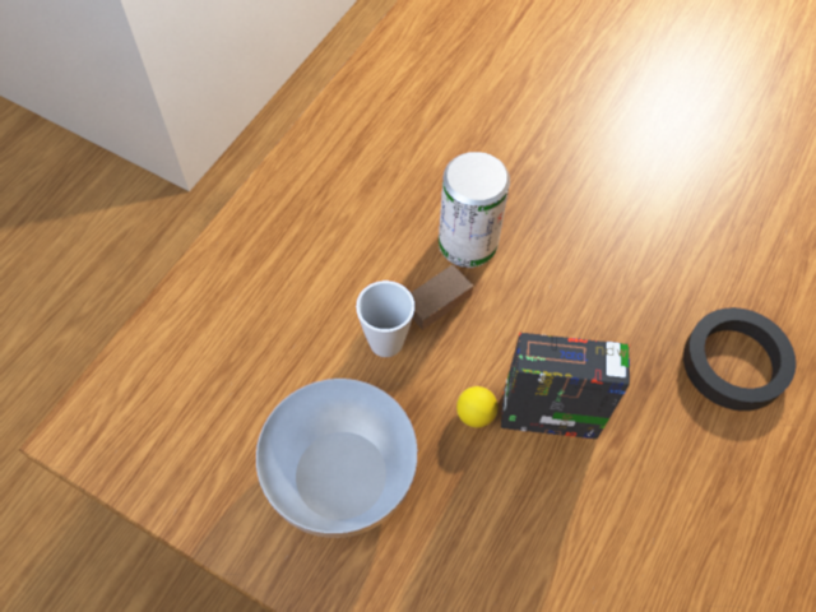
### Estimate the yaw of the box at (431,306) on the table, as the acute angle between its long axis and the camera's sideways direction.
38 deg

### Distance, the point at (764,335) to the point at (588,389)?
25.4 centimeters

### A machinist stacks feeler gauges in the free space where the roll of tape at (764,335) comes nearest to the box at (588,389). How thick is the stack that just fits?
10.0 centimeters

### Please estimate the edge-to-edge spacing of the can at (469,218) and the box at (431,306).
1.1 centimeters

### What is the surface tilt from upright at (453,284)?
90 deg

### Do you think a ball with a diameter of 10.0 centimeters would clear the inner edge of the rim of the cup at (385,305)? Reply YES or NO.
NO

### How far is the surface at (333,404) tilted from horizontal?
63 deg

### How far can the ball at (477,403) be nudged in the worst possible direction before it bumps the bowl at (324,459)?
6.1 centimeters

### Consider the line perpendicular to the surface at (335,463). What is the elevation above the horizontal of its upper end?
90 deg

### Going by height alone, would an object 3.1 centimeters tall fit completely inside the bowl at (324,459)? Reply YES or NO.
YES

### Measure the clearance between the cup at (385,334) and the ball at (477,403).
7.9 centimeters

